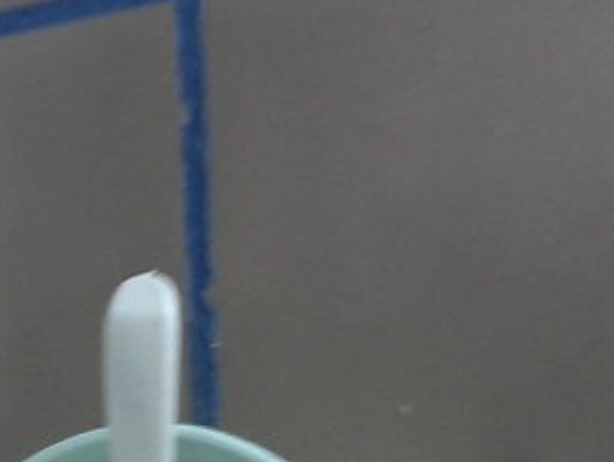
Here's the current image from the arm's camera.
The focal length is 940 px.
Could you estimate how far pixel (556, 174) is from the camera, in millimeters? 275 mm
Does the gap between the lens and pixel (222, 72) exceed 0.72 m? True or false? false
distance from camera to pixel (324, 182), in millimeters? 294 mm
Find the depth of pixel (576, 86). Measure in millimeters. 278 mm
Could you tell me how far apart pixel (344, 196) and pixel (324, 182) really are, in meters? 0.008 m
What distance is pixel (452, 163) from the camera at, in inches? 11.2 in
